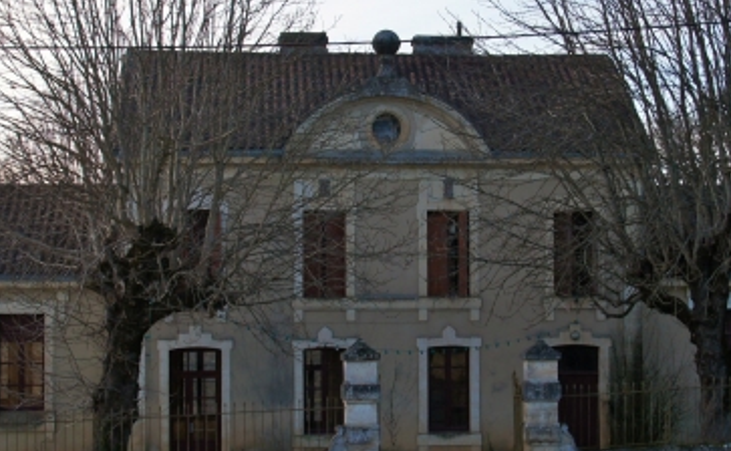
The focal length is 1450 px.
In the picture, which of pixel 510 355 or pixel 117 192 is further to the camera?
pixel 510 355

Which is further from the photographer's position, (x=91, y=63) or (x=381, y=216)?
(x=381, y=216)

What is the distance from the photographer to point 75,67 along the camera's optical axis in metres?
20.7

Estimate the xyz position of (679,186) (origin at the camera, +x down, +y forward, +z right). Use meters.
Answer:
(-0.55, 20.13, 4.37)

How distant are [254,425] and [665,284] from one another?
7414 mm

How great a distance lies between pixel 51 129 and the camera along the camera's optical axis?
819 inches

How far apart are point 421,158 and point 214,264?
5107 mm

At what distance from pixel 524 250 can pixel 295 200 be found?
12.5 ft

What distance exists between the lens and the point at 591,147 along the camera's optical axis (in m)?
20.8

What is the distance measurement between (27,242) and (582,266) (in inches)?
325

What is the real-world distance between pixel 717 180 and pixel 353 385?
5821 mm

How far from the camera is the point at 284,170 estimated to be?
2325cm

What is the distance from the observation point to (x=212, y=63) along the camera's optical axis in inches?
836

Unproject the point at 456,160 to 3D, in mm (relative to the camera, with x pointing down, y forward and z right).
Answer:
(-1138, 25175, 1575)

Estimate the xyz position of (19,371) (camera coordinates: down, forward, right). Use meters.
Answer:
(2.54, 25.49, -6.04)

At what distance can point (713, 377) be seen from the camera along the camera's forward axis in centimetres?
2020

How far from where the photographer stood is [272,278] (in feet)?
71.0

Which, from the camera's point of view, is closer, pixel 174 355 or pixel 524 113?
pixel 524 113

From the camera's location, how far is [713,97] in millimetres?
19700

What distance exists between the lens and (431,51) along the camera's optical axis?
91.7ft

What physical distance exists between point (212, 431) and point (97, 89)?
7161 millimetres
